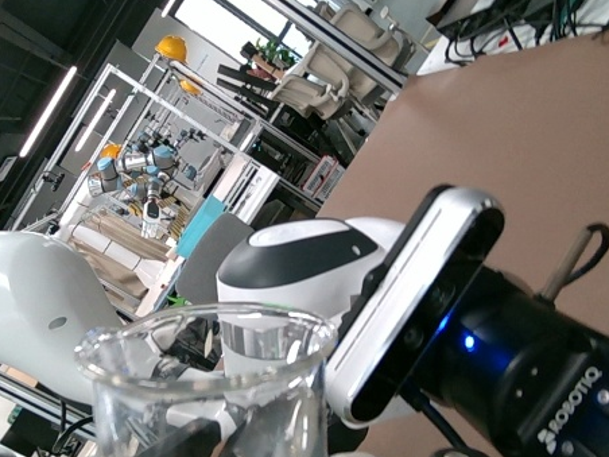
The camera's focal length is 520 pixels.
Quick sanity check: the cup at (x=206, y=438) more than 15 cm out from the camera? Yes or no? No
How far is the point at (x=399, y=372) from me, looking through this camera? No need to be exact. The camera is 23 cm from the point at (x=399, y=372).
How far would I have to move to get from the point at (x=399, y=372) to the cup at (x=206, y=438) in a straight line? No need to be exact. It comes to 15 cm.
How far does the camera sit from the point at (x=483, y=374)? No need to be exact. The camera is 23 cm from the point at (x=483, y=374).
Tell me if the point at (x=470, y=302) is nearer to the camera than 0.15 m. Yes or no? No
